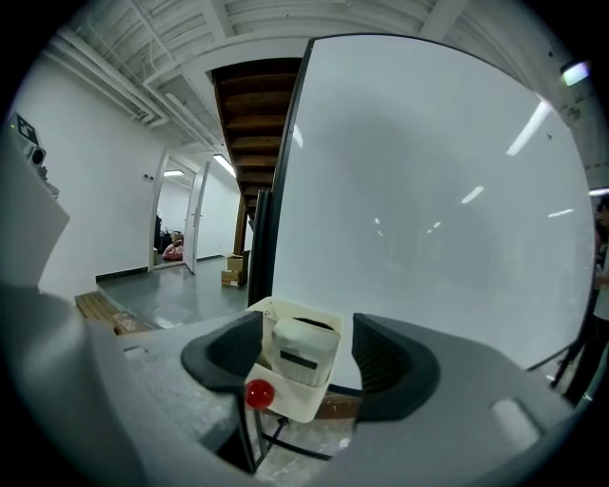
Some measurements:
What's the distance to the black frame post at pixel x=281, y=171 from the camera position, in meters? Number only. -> 0.211
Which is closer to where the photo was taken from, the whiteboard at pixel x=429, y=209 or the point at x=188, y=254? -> whiteboard at pixel x=429, y=209
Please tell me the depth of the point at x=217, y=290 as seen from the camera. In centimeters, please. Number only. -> 169.2
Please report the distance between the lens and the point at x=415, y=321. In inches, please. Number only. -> 6.0
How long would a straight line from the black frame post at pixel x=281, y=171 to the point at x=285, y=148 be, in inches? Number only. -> 1.7
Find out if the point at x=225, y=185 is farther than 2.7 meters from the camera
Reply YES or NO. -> YES
